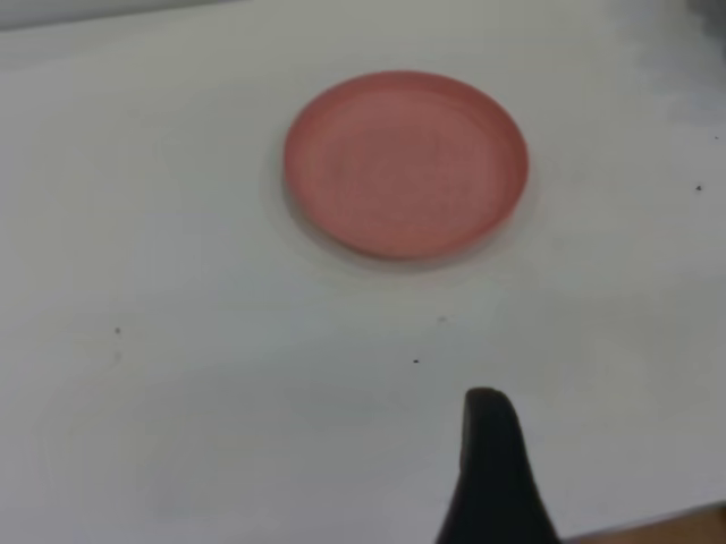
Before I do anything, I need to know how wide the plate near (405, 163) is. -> 19.6 centimetres
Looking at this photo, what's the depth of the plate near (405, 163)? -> 57.5 centimetres
